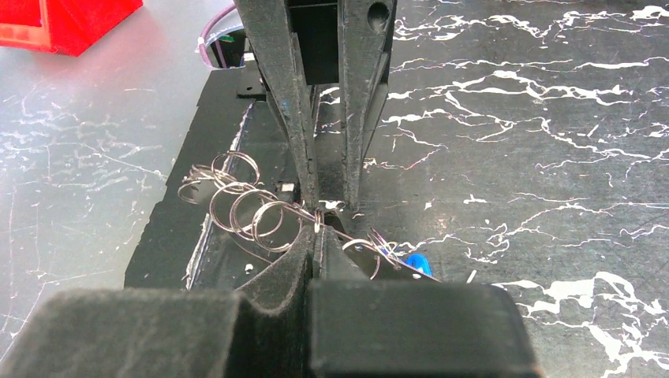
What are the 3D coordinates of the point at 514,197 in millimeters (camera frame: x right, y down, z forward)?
(135, 4, 255)

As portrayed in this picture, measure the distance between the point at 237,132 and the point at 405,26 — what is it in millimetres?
241

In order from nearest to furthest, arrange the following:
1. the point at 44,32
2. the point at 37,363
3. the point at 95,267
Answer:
the point at 37,363 < the point at 95,267 < the point at 44,32

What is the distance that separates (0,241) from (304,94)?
316mm

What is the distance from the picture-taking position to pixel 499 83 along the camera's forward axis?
0.33 meters

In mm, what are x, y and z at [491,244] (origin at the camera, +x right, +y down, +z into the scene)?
(108, 36, 235)

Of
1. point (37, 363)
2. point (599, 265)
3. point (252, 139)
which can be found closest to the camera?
point (37, 363)

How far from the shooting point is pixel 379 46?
129mm

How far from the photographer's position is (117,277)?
0.830 ft

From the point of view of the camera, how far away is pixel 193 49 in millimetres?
436

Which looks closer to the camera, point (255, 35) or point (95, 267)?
point (255, 35)

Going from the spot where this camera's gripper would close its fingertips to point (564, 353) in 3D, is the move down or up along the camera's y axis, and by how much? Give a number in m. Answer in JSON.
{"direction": "down", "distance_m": 0.074}

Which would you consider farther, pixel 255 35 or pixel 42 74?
pixel 42 74

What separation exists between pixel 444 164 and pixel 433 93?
92 mm

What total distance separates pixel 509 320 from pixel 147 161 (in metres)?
0.35

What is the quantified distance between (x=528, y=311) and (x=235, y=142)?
0.884 ft

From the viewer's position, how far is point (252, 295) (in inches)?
2.98

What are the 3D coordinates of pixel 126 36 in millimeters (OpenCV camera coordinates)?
(-296, -222, 481)

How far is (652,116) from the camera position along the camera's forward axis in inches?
11.19

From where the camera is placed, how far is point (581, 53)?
343 mm

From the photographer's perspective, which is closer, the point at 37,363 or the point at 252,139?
the point at 37,363

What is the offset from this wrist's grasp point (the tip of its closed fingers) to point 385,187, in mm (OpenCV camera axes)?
(48, -21, 124)

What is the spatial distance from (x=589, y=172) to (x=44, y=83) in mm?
608

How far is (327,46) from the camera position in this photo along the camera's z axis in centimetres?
16.7

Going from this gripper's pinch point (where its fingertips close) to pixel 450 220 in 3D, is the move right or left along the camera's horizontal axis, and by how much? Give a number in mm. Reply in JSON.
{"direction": "right", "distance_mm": 93}

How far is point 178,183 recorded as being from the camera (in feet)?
0.99

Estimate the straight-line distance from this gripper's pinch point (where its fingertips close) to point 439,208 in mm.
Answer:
137
